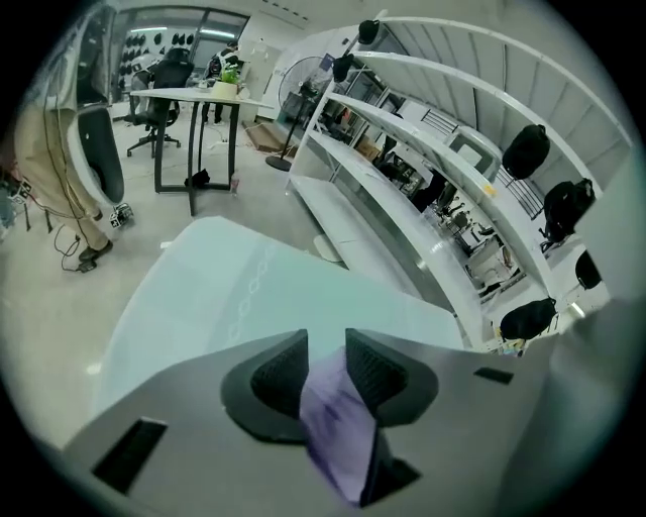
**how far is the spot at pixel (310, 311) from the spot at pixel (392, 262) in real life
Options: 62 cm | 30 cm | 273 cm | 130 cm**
130 cm

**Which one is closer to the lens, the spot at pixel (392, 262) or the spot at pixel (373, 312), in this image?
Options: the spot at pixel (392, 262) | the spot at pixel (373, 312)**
the spot at pixel (373, 312)

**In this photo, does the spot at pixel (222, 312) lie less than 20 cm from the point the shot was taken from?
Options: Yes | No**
Yes

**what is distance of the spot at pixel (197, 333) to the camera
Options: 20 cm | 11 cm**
11 cm

